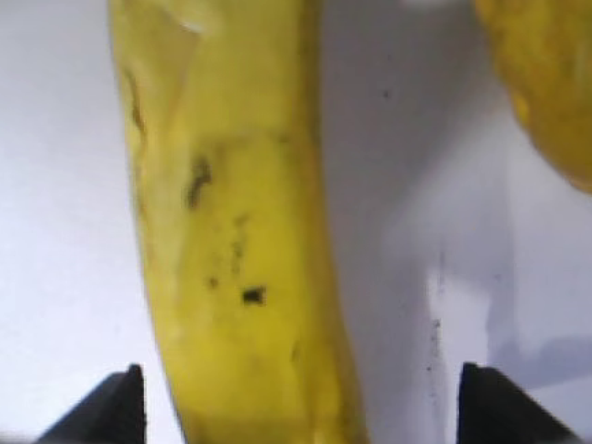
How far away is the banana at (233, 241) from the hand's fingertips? 37 millimetres.
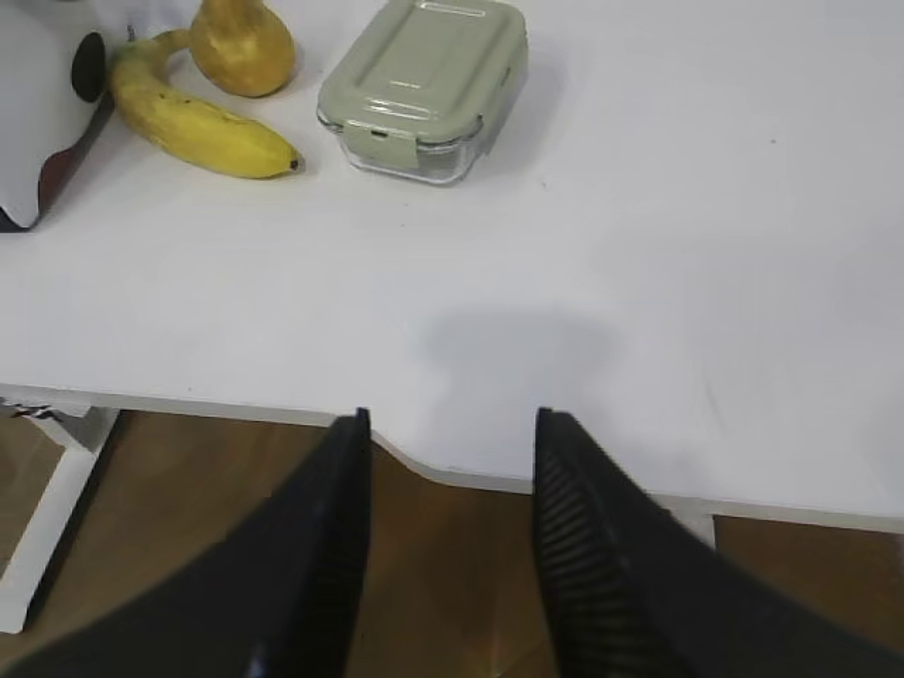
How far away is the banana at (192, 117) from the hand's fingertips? 394 millimetres.
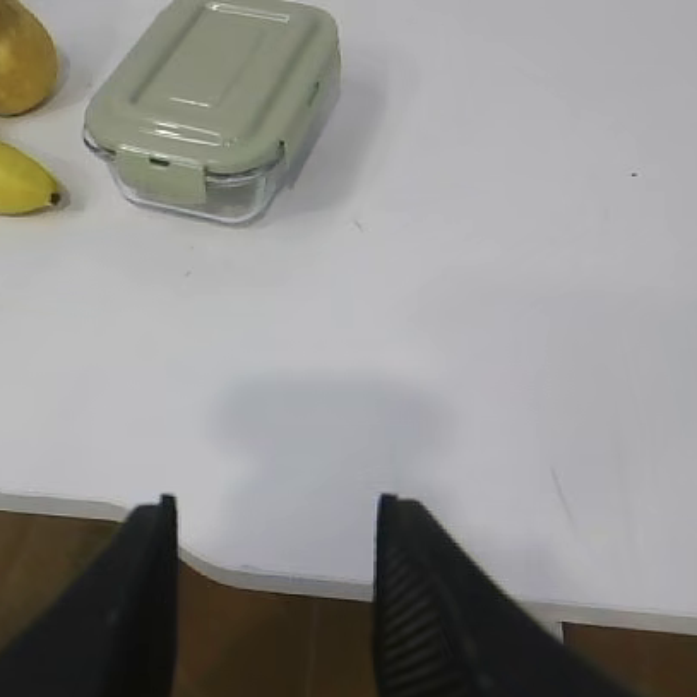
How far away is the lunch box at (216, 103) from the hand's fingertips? 337 millimetres.
